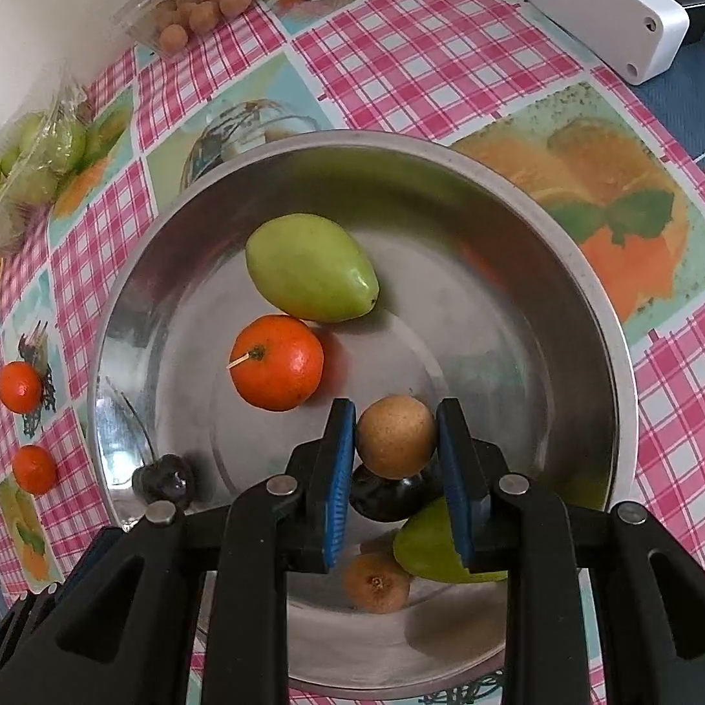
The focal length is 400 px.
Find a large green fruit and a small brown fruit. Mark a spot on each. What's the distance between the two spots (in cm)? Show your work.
Large green fruit: pixel (304, 263), depth ≈ 13.5 cm
Small brown fruit: pixel (377, 583), depth ≈ 11.8 cm
Offset across the image ≈ 11.8 cm
Depth offset = 13.5 - 11.8 = 1.7 cm
Distance = sqrt(offset across the image^2 + depth offset^2) = sqrt(11.8^2 + 1.7^2) = 11.9 cm
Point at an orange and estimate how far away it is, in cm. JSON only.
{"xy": [280, 356], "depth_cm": 13.5}
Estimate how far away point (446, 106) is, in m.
0.17
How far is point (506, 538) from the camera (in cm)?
6.6
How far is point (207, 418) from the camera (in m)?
0.17
